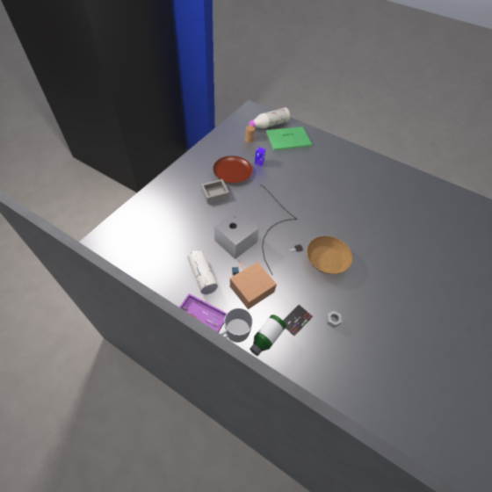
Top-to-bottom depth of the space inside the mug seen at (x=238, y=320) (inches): 2.5
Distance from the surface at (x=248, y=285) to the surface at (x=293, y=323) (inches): 6.6
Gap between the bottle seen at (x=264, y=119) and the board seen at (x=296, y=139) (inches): 0.5
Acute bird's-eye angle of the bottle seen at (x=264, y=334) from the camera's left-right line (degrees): 52
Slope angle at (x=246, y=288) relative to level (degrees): 1
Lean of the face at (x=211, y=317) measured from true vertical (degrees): 90
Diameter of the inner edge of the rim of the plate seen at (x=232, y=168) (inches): 5.9
